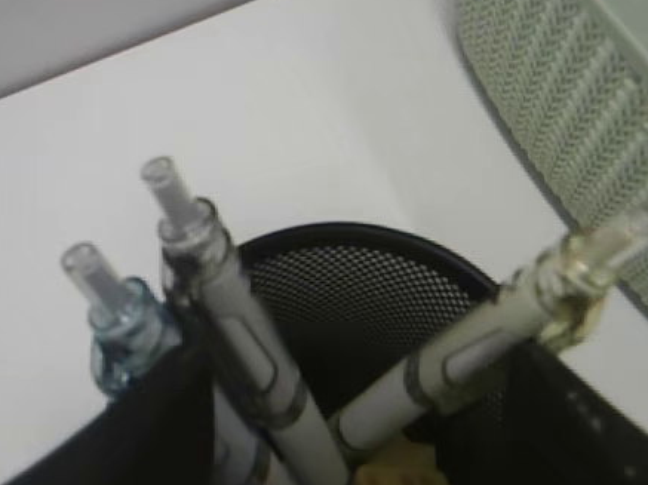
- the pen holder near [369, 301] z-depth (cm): 16
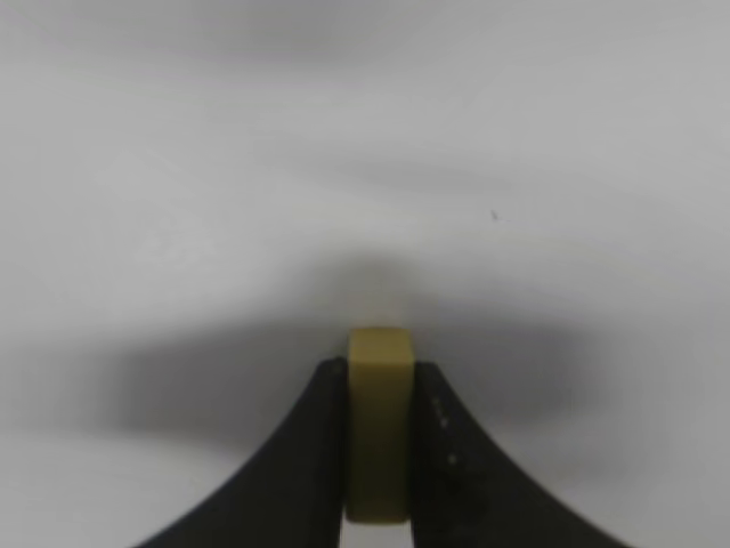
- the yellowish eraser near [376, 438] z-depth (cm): 11
